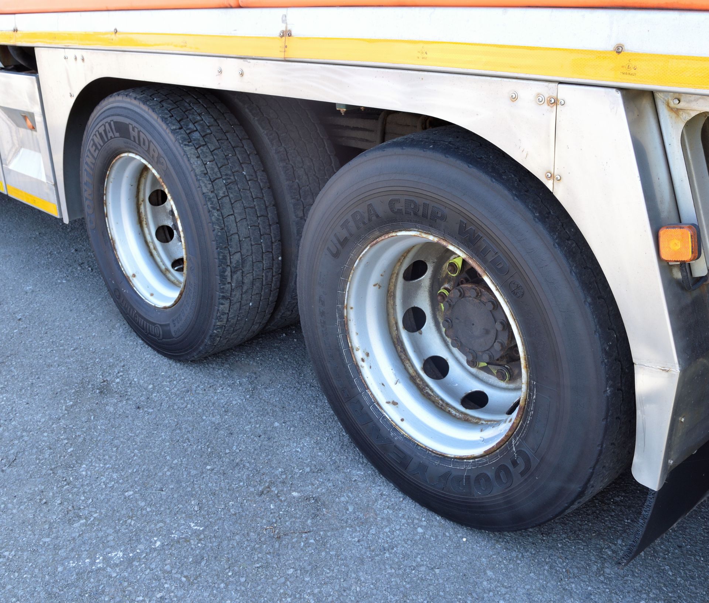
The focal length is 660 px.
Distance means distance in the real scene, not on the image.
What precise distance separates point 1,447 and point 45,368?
52 centimetres

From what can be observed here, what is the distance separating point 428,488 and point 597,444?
59 centimetres

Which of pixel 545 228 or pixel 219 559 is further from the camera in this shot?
pixel 219 559

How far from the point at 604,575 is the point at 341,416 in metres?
0.91

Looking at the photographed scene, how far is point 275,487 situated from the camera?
2.14 metres

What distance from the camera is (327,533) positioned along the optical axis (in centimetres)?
196

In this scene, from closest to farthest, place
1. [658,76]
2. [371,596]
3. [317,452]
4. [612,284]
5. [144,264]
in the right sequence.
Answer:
[658,76] < [612,284] < [371,596] < [317,452] < [144,264]

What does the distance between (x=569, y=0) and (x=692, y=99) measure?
0.29 metres

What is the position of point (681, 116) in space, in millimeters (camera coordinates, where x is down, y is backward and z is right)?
(-348, -1242, 614)

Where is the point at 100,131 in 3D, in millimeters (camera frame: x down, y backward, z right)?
(-683, -2654, -1018)

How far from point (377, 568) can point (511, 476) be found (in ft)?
1.52

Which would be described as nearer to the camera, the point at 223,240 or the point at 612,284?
the point at 612,284

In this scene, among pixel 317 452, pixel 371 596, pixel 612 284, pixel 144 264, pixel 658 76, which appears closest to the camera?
pixel 658 76

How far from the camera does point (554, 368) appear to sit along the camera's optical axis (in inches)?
60.9

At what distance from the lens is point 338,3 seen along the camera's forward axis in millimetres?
1626

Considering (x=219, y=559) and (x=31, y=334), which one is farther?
(x=31, y=334)

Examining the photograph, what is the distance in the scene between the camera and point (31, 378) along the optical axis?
2.74 meters

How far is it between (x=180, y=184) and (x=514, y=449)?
1.48 meters

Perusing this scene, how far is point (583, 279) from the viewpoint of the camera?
1.44 metres

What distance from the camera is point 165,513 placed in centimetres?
204

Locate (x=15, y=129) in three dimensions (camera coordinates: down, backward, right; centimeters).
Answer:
(-85, -327, -168)

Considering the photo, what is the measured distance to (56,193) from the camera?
3.10m

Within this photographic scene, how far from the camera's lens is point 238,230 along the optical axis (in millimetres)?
2400
